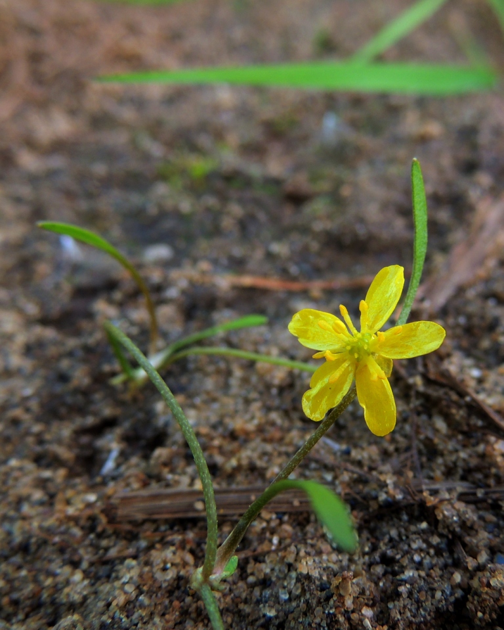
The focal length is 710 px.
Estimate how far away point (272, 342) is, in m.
0.060
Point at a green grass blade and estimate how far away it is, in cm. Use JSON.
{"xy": [333, 78], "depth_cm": 7.6}
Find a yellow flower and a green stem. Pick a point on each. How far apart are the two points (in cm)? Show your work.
Yellow flower: at (362, 351), depth: about 4.3 cm
Green stem: at (188, 438), depth: about 4.2 cm
Gap in the image plane: about 1.2 cm
Depth gap = 4.3 - 4.2 = 0.1 cm
Straight-line distance = sqrt(gap in the image plane^2 + depth gap^2) = sqrt(1.2^2 + 0.1^2) = 1.2 cm
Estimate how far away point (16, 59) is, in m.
0.092
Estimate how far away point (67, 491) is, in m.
0.052
